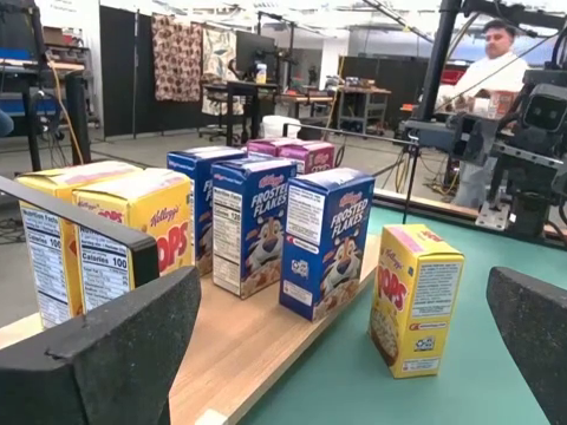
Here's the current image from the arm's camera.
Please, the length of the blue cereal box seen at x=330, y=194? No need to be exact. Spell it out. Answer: thirteen centimetres
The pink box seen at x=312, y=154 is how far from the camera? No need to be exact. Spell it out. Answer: forty-four centimetres
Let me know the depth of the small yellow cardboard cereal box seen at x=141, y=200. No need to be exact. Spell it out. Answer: twenty-three centimetres
